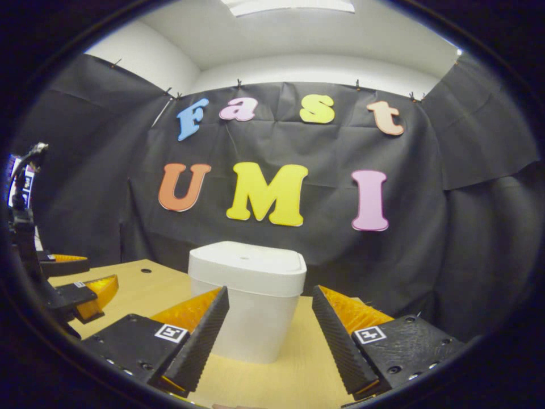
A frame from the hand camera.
distance from camera to the bin located at (247,301)?
=> 244 mm.
Which is the far one, the surface at (371,234) or the surface at (192,113)?
=> The surface at (192,113).
If I drew a straight line from the bin located at (247,301) to the desk located at (148,287), how long would it be?
=> 573 mm.
Estimate the real-world distance between the surface at (186,97) and the surface at (371,234).
=> 1556 mm.
Give me the range from the camera to the desk located at (148,287).
=> 524 mm.
How far back from the lens is the surface at (280,176)?
=> 800 mm.
